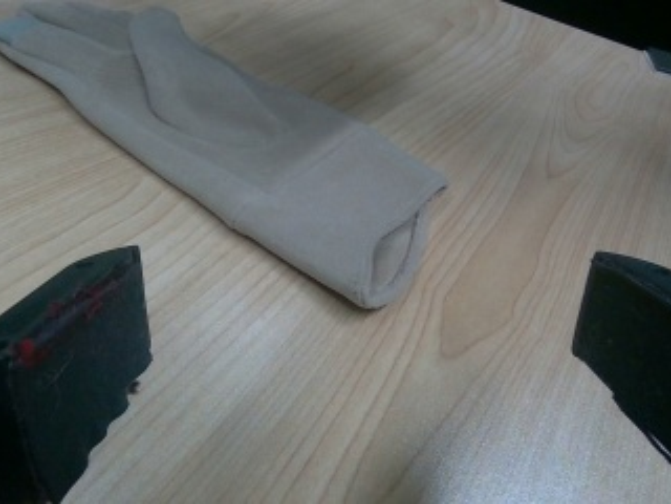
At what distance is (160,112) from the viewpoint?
0.660 ft

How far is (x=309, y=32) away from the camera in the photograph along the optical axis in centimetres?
29.6

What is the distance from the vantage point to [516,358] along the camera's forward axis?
0.488 feet

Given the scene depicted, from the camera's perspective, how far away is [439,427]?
0.127 metres

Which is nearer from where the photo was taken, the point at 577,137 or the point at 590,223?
the point at 590,223

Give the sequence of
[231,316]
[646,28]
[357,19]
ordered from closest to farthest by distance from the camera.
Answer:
[231,316], [357,19], [646,28]

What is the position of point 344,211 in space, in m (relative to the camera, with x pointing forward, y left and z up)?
(0.182, -0.004, 0.016)

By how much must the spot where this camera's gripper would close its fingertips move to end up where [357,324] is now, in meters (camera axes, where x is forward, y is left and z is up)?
(0.034, -0.001, -0.017)

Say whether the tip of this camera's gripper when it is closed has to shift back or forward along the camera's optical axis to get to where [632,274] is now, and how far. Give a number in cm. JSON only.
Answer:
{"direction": "back", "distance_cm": 3.4}

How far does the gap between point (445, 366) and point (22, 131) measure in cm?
19.1

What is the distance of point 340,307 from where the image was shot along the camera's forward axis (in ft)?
0.492

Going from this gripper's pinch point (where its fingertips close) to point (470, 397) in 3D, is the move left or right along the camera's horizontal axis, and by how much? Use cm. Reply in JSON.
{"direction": "right", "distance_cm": 3.4}

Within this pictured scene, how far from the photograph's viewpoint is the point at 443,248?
0.178 metres

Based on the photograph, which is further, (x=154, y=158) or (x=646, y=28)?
(x=646, y=28)

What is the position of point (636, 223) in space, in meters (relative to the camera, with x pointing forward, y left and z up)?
(0.213, -0.138, 0.013)

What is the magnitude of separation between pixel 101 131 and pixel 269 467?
0.513 ft

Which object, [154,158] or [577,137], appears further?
[577,137]

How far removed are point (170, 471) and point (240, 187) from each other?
4.20 inches

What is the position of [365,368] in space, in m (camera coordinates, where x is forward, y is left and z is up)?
(0.136, -0.009, -0.035)

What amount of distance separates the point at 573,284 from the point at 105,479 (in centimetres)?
16.8

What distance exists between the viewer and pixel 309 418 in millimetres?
123

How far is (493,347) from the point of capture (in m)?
0.150

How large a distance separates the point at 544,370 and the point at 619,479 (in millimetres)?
34

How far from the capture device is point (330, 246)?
165 mm

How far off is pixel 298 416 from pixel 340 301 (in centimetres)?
4.2

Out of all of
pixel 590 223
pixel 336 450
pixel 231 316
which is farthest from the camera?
pixel 590 223

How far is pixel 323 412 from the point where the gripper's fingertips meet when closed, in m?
0.040
